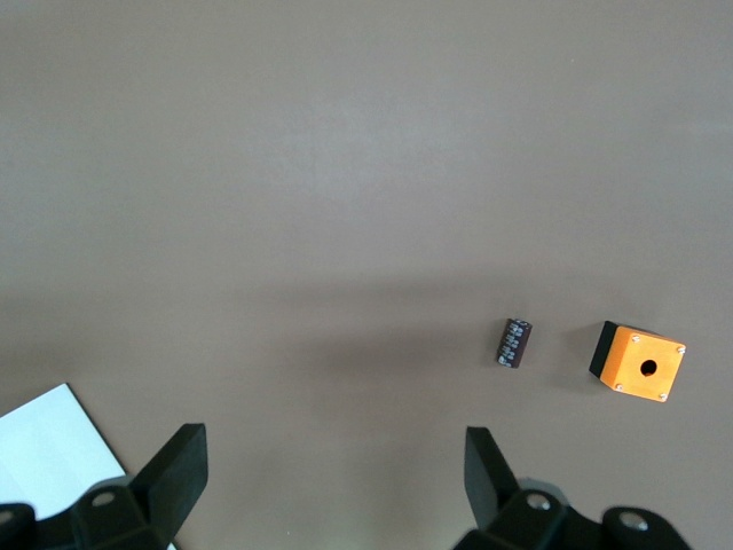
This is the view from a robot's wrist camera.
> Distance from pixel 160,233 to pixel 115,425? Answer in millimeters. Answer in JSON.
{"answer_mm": 292}
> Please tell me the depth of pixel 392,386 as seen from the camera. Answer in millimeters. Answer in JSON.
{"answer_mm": 619}
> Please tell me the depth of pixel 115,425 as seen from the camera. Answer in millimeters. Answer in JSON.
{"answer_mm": 635}
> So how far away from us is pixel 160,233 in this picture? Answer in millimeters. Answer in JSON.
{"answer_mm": 588}
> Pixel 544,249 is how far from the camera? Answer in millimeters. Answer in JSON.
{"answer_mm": 585}
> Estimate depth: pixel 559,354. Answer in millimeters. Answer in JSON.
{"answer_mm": 608}
